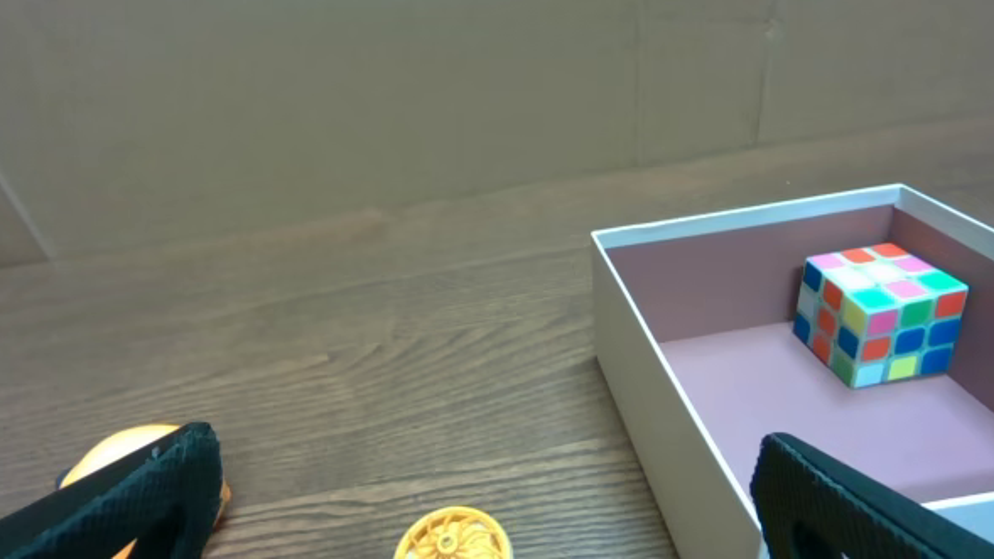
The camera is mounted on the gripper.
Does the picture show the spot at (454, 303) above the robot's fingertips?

yes

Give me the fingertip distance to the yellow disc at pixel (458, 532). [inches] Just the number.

6.6

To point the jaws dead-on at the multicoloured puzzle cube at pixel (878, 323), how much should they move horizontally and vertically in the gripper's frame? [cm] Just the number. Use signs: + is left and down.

[-20.4, 8.4]

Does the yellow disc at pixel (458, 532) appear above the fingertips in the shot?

no

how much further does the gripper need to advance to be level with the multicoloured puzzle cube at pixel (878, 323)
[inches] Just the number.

6.7

